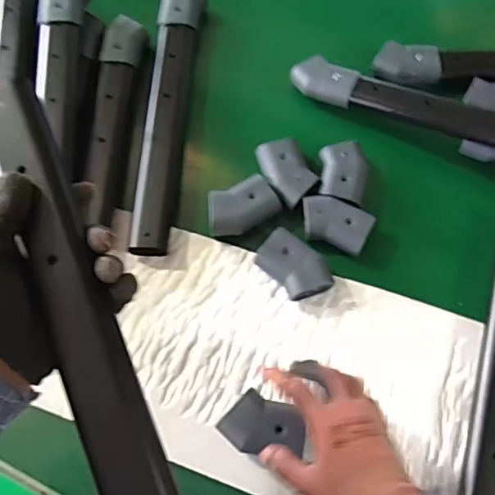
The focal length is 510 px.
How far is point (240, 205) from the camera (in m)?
0.574
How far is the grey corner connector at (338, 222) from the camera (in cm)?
58.0
